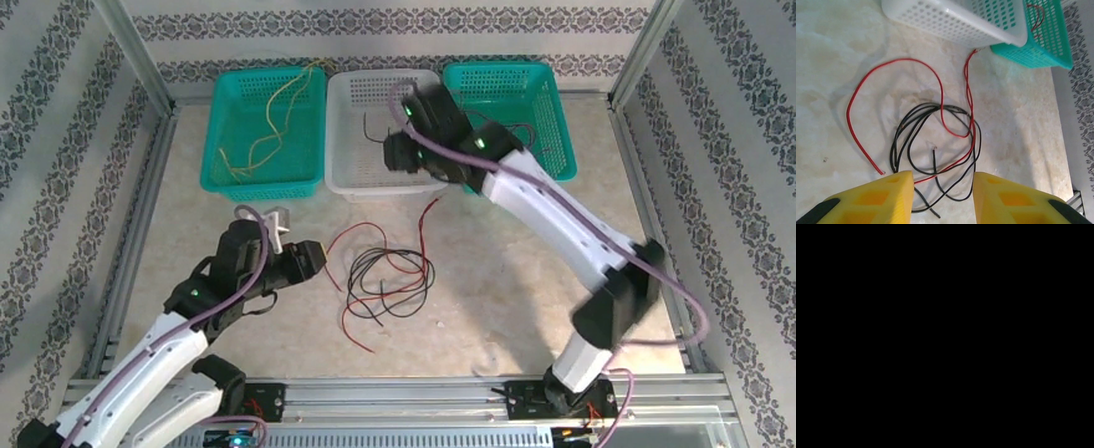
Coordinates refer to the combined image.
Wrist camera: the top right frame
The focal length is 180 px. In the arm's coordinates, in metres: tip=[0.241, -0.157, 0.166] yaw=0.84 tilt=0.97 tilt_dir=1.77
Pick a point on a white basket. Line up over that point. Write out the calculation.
White basket: at (954, 28)
Where the gripper would land: (854, 170)
Offset right in the image ≈ 0.100 m
Offset up in the image ≈ 0.205 m
Image right, in the arm's axes = (cos(yaw), sin(yaw)) = (cos(0.84), sin(0.84)) = (0.667, 0.745)
Image up, in the arm's axes = (-sin(yaw), cos(yaw)) = (-0.745, 0.667)
Move = offset right · image right + offset up · image up = 0.100 · (0.667, 0.745) + 0.205 · (-0.745, 0.667) = (-0.086, 0.211) m
Goal = tip + move = (0.241, -0.157) + (-0.086, 0.211) = (0.155, 0.054) m
Length of the move = √((-0.086)² + 0.211²) = 0.228 m
Lined up before the move (within 0.02 m)? 0.228 ≥ 0.02, so no
